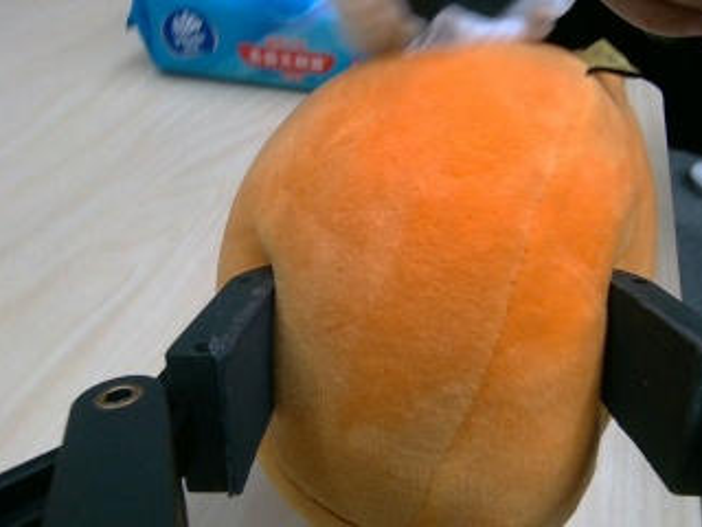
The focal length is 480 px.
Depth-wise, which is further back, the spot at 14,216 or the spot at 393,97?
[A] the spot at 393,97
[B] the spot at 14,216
B

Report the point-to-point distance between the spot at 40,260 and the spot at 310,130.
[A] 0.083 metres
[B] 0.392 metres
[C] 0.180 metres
C

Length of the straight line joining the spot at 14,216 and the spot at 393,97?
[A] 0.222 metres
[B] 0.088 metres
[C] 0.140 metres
A

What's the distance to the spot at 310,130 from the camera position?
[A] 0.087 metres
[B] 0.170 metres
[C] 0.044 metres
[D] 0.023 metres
A

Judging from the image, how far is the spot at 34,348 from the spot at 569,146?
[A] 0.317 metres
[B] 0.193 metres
B

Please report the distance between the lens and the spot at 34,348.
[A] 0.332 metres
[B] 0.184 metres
B

